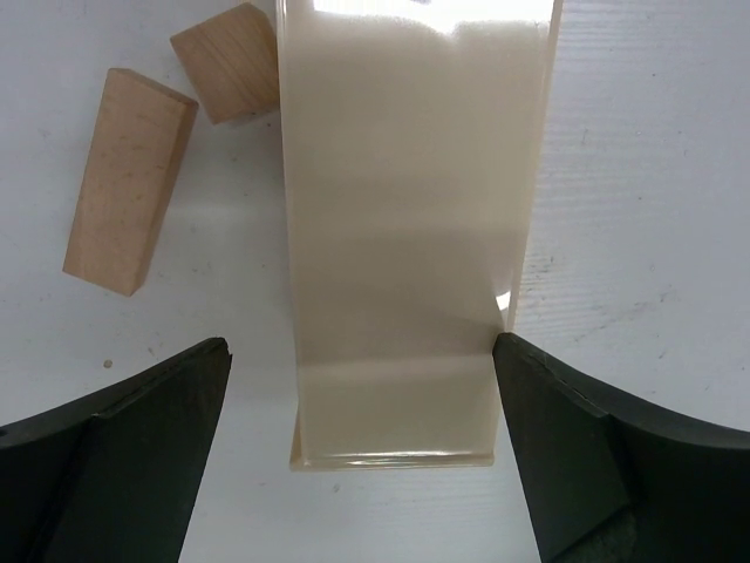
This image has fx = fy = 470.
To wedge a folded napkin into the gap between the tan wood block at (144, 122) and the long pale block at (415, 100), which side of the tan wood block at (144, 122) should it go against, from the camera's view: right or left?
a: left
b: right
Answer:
b: right
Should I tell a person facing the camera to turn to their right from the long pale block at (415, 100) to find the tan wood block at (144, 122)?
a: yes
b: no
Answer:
a: yes
